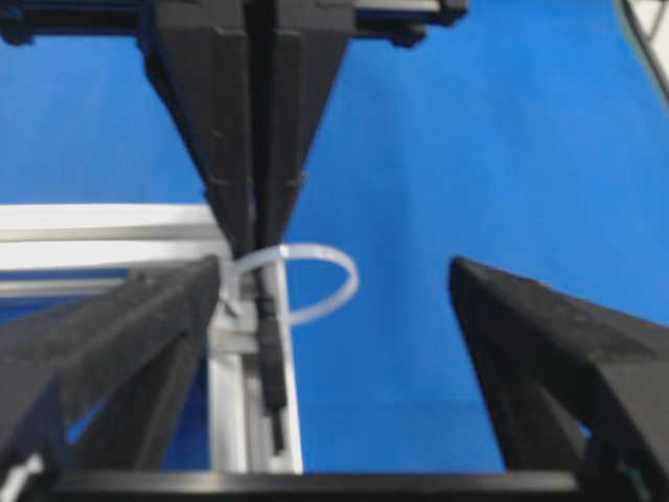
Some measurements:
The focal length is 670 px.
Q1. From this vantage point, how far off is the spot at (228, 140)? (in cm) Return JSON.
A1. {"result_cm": 19.7}

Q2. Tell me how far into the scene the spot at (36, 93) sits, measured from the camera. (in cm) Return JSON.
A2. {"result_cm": 33.6}

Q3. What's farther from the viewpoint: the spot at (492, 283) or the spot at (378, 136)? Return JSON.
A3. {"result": "spot at (378, 136)"}

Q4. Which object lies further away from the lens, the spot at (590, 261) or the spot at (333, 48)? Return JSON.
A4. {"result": "spot at (590, 261)"}

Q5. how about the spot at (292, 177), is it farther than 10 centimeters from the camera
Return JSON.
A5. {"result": true}

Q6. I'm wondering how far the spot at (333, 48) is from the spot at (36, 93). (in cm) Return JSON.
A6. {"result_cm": 20.5}

